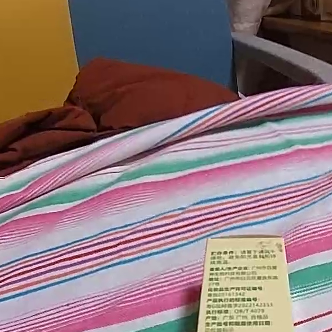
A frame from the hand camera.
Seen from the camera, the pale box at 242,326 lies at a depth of 95 millimeters.
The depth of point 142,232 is 197 millimeters.
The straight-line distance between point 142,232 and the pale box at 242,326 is 109 millimeters.
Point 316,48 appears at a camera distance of 828 millimeters.
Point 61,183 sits 262 millimeters from the camera.
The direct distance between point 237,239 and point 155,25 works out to 769 millimeters.
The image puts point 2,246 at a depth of 212 millimeters.
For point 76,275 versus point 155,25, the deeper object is point 155,25.
